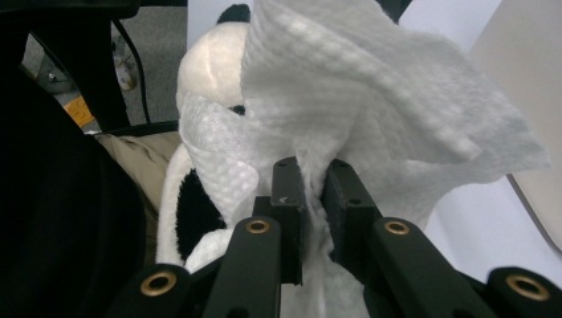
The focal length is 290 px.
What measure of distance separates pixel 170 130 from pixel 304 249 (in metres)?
0.489

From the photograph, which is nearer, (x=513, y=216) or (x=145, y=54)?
(x=513, y=216)

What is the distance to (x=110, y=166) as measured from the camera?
1.230 feet

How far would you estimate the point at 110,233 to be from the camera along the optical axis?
1.074ft

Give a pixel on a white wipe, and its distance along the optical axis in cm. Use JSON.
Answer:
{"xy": [370, 100], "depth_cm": 9.1}

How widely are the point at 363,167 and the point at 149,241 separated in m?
0.349

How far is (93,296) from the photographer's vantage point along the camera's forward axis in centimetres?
29.1

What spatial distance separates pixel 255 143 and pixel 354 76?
0.168 feet

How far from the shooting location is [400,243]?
0.209 feet

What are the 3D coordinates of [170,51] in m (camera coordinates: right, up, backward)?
(-0.520, 0.510, -1.350)

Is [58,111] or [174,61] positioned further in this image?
[174,61]

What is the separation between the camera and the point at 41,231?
264mm

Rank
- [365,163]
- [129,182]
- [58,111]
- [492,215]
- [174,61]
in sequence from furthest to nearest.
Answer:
[174,61] > [129,182] > [58,111] > [492,215] > [365,163]

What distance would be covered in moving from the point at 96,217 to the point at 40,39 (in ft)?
0.956

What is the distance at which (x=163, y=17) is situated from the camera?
1480 millimetres

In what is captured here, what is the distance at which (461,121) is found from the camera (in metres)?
0.083

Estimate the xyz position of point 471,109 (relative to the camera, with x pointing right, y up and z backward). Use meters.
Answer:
(0.055, 0.015, -0.083)

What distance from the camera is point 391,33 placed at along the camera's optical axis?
0.272ft
